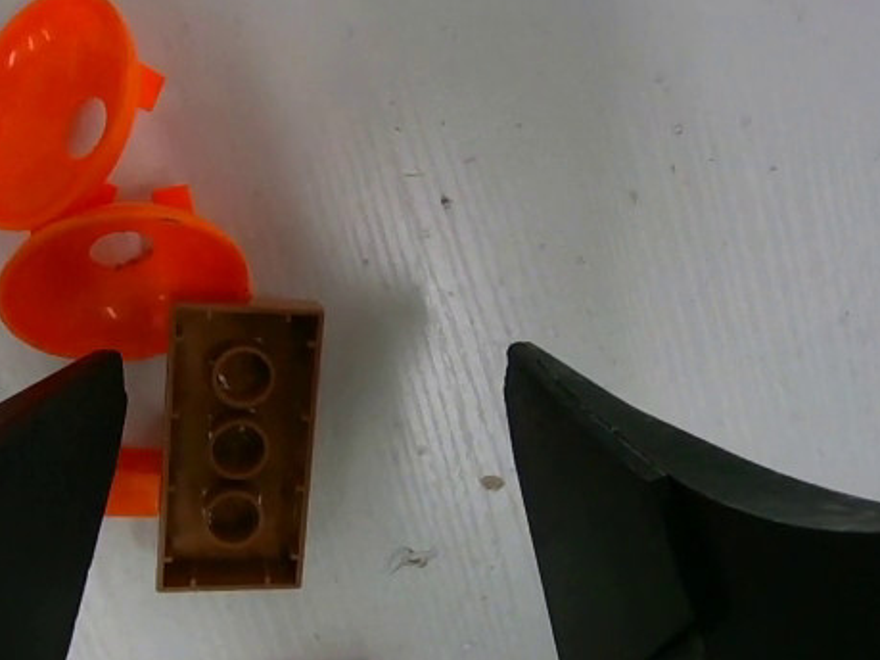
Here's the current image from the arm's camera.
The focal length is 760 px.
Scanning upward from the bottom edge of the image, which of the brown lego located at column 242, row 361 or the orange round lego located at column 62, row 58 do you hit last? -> the orange round lego
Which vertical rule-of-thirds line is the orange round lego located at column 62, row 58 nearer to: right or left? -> left
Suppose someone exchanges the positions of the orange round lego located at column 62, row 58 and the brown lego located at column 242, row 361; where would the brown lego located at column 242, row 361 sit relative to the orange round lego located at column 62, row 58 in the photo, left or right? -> left
